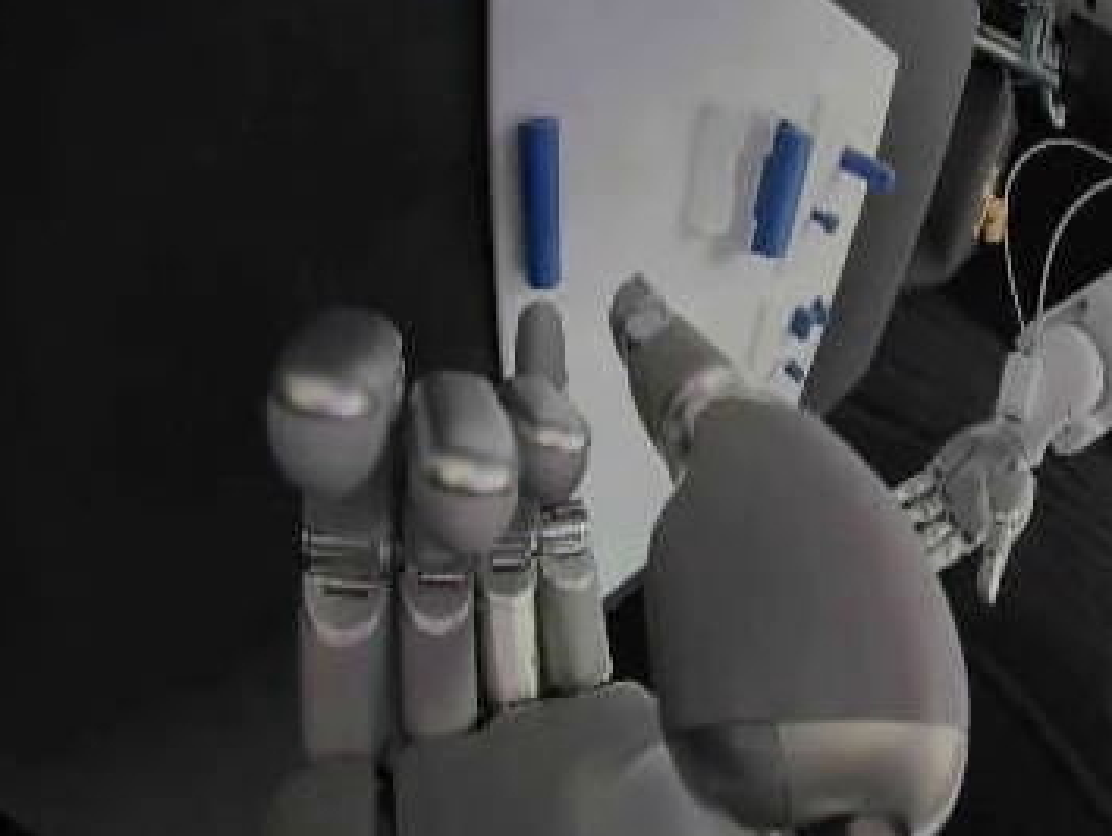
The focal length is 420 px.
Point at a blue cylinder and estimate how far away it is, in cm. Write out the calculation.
Pixel: (783, 177)
Endpoints: (766, 252), (794, 126)
Size in the image = √((794 - 766)² + (252 - 126)²) = 129 px
True size ≈ 5.9 cm
Distance from the camera = focal length × true size / size in the image = 420 × 5.9 / 129 = 19.2 cm
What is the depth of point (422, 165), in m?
0.12
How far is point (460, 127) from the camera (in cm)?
12.1
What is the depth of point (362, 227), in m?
0.12
